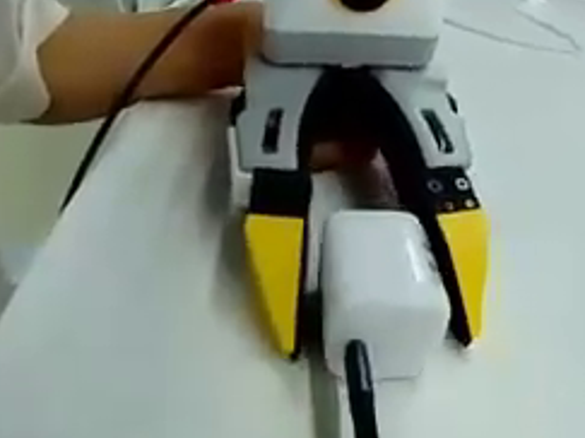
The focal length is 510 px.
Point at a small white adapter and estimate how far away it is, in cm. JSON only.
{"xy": [381, 289], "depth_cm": 15.5}
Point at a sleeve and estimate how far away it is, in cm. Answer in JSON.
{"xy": [18, 13], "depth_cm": 26.0}
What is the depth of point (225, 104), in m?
0.326
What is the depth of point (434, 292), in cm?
15.7
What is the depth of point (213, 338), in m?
0.169
